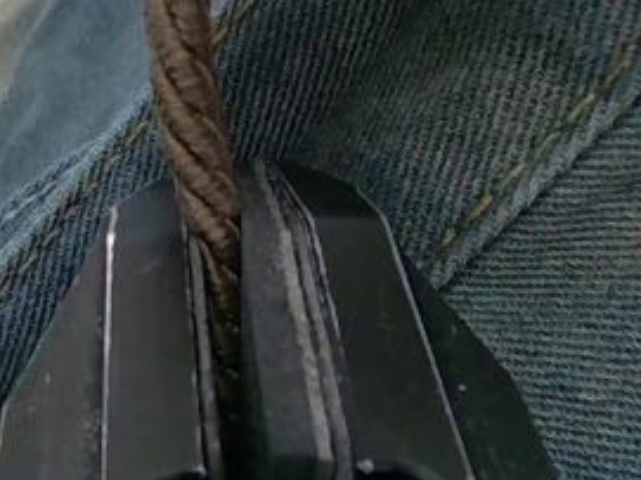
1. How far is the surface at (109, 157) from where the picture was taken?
Somewhere near 97 mm.
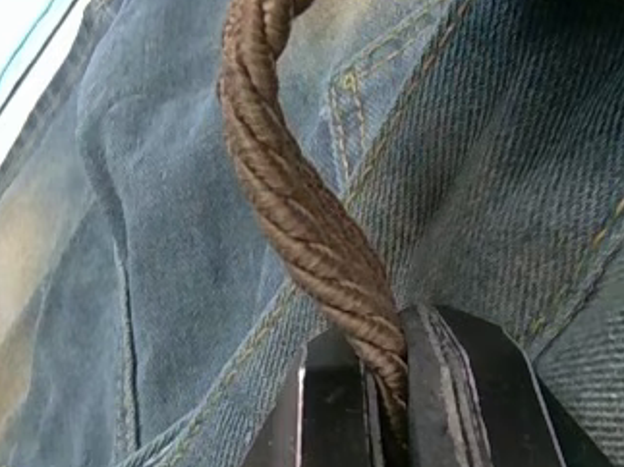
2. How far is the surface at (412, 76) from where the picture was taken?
Somewhere near 117 mm.
